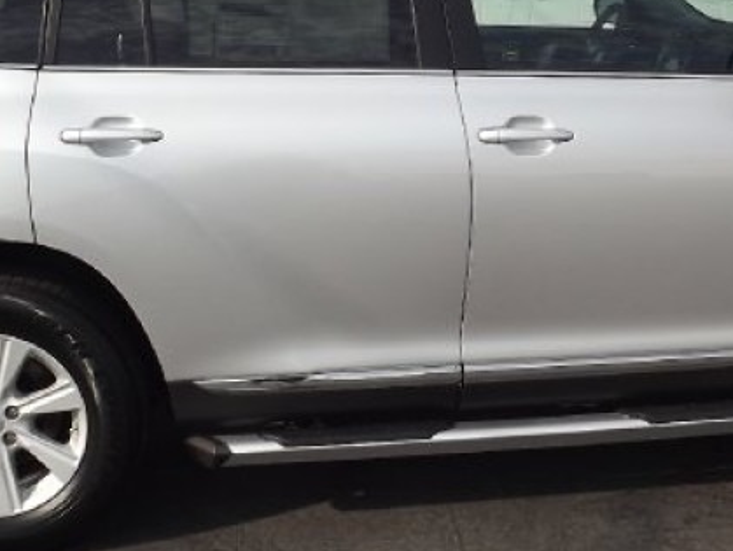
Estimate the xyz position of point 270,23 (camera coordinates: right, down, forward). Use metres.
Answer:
(-0.26, -0.69, 3.82)

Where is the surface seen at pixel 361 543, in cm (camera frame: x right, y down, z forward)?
(-1, 74, 399)

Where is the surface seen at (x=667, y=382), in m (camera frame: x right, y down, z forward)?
(0.85, 0.30, 4.00)

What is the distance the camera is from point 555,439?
3.90 m

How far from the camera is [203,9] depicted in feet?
12.5

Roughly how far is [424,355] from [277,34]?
0.96 metres

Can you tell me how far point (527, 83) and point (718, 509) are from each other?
1.37 metres

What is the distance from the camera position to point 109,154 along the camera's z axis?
3647 mm

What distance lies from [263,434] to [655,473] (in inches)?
51.0

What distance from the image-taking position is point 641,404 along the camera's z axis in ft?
13.3

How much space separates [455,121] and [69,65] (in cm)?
104

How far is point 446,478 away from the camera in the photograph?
4417mm

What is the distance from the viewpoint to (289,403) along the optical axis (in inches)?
152

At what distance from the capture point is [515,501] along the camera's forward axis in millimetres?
4232

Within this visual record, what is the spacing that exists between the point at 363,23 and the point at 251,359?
96 centimetres

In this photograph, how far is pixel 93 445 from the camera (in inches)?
150

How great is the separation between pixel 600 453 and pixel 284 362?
127 cm

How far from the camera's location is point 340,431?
388 centimetres
